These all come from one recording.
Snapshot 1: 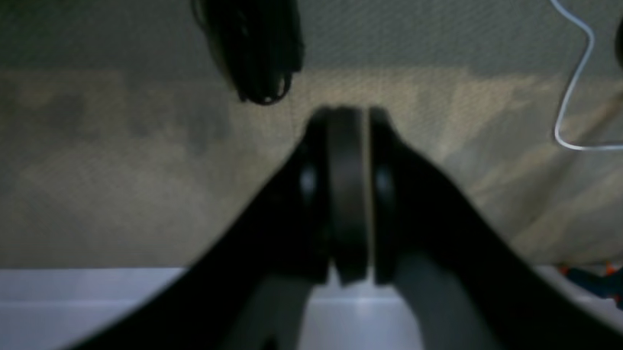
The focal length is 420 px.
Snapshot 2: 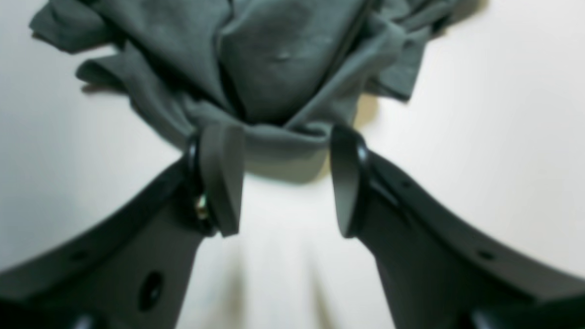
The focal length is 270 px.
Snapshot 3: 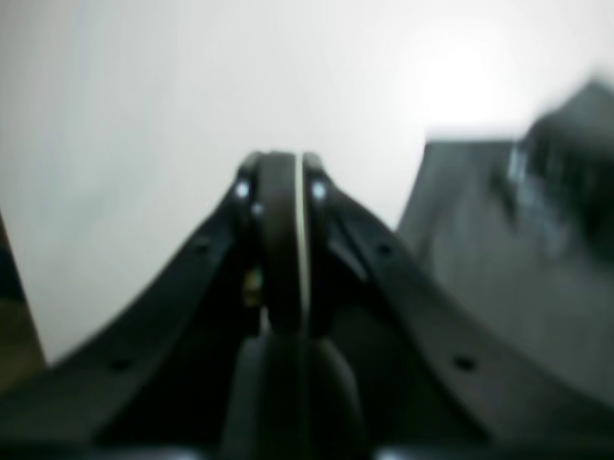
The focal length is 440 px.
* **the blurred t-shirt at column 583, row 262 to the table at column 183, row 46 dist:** 0.249 m.
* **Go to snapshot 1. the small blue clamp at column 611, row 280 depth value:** 0.893 m.
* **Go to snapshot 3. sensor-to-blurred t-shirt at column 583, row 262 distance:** 0.169 m.
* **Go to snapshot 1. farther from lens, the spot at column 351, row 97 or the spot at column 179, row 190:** The spot at column 179, row 190.
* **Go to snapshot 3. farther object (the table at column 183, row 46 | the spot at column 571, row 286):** The table at column 183, row 46.
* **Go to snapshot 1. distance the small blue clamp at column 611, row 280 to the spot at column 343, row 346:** 0.640 m.
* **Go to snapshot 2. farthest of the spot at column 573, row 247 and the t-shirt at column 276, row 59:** The spot at column 573, row 247.
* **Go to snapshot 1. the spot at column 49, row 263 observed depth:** 1.073 m.
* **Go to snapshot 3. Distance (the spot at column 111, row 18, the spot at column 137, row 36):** 0.036 m.
